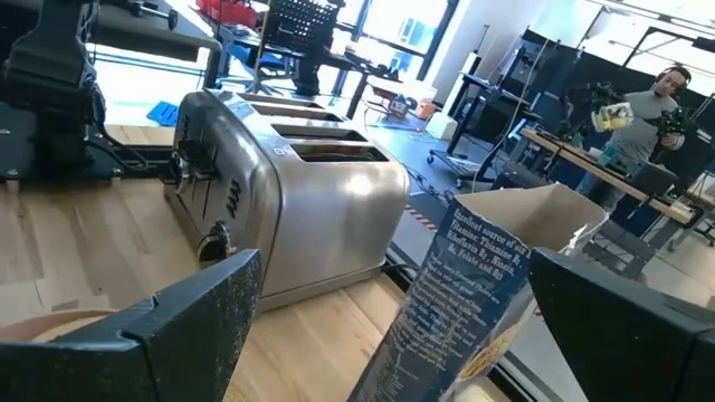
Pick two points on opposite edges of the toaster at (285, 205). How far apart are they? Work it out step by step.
Physical size: about 38.1 cm
Edges: (164, 176), (395, 232)
Size in pixels = sqrt((395 - 164)^2 + (232 - 176)^2) = 238 px
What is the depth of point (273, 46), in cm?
241.3
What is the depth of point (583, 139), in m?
2.830
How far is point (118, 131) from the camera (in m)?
0.656
